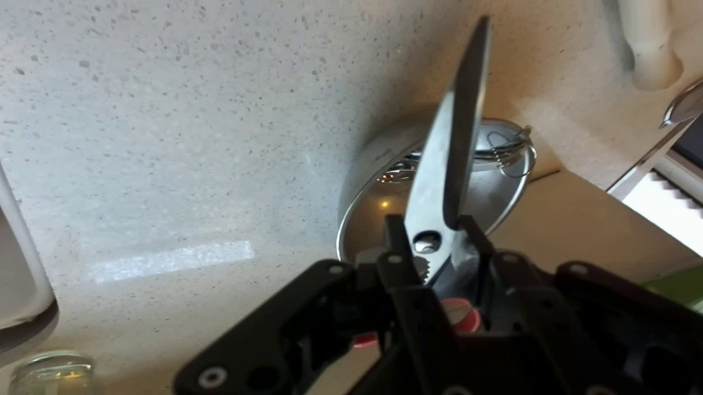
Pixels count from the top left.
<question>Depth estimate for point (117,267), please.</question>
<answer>about 35.9 cm</answer>
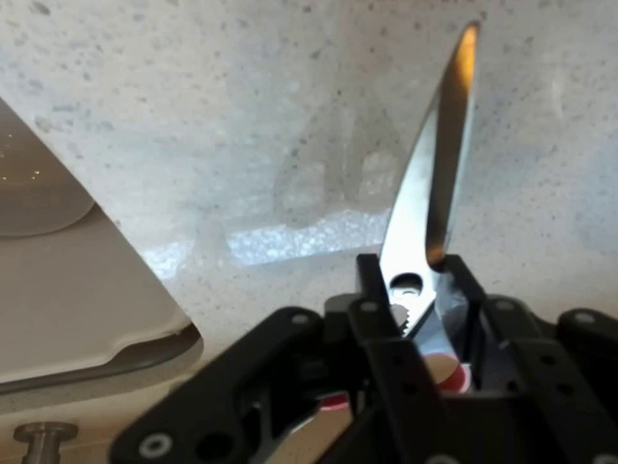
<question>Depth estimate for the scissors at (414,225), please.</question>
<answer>about 15.6 cm</answer>
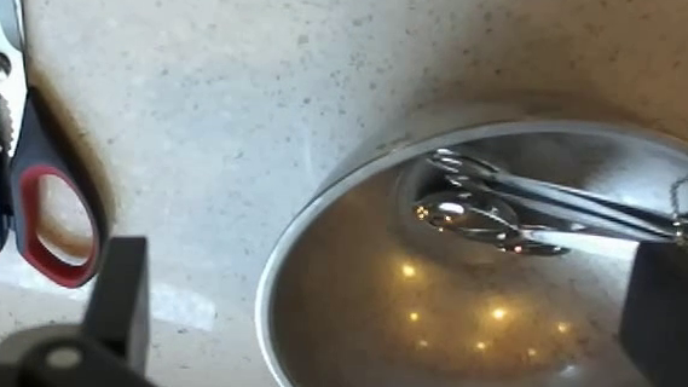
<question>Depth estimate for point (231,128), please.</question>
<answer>about 38.6 cm</answer>
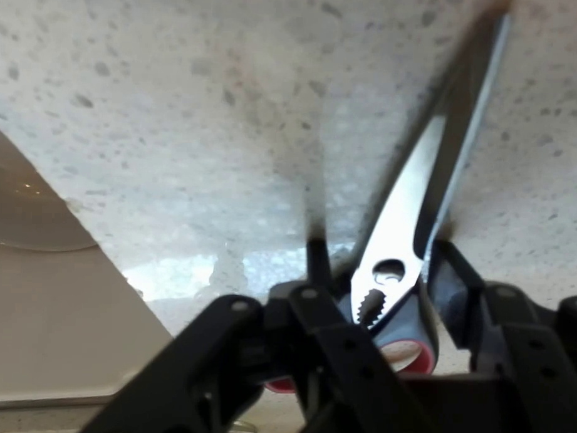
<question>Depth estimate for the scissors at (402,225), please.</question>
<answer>about 14.7 cm</answer>
